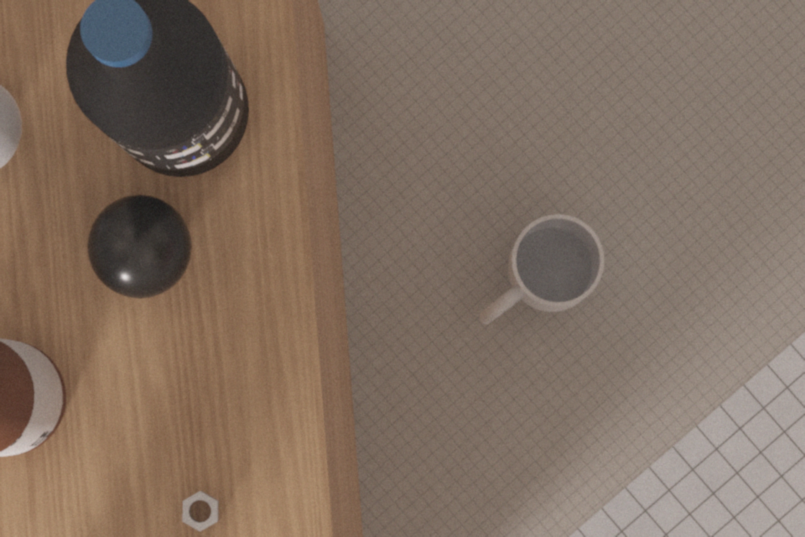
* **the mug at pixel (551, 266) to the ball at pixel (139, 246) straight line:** 65 centimeters
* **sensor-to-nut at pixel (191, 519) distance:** 140 centimeters
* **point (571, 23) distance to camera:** 198 centimeters
